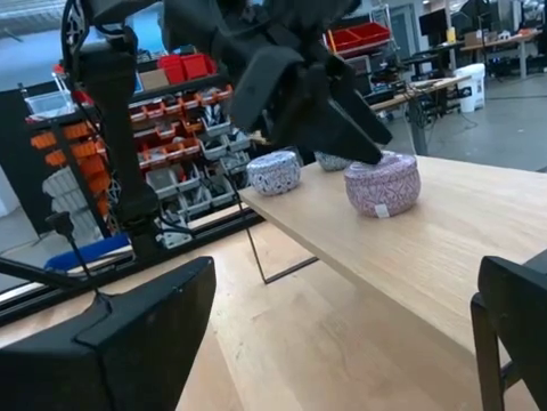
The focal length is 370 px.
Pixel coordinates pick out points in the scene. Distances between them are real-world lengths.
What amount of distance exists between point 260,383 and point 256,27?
1.052ft

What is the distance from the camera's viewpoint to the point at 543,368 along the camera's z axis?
0.076 meters

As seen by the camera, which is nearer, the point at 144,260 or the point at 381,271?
the point at 381,271

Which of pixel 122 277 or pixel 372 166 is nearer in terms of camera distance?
pixel 372 166

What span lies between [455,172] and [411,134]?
3167 mm

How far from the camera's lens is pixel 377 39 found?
3743mm

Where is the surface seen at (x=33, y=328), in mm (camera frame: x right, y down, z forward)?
(-387, 199, 631)

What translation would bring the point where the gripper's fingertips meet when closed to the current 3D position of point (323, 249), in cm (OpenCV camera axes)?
(1.6, 1.3, 16.5)

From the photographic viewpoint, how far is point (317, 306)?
1.498 ft

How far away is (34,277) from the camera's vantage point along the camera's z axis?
677mm

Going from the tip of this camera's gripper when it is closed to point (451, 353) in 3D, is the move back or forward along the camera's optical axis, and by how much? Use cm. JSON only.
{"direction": "forward", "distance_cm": 5.1}

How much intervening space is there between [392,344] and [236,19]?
0.325m

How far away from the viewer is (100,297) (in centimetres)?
63.4

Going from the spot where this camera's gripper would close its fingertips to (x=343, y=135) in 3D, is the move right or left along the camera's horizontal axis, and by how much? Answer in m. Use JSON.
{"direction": "right", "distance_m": 0.027}

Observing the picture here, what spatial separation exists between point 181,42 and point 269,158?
6.68 inches

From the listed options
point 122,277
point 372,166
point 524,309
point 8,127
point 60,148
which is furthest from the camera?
point 8,127

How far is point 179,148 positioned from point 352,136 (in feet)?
7.200

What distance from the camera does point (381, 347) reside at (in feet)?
1.178

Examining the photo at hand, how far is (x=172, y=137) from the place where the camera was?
7.664ft

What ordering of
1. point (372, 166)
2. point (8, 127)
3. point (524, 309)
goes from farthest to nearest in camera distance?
point (8, 127) → point (372, 166) → point (524, 309)

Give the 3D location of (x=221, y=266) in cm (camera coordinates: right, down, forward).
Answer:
(-8.7, 10.5, 64.3)

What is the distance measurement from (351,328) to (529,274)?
338 mm

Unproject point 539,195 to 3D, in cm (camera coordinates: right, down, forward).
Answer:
(19.7, -0.7, 25.3)

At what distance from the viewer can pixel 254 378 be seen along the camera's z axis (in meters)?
0.373

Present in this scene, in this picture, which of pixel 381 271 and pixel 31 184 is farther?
pixel 31 184

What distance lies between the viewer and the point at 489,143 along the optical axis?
3.321 metres

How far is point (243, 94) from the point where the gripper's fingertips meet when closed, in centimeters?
15.3
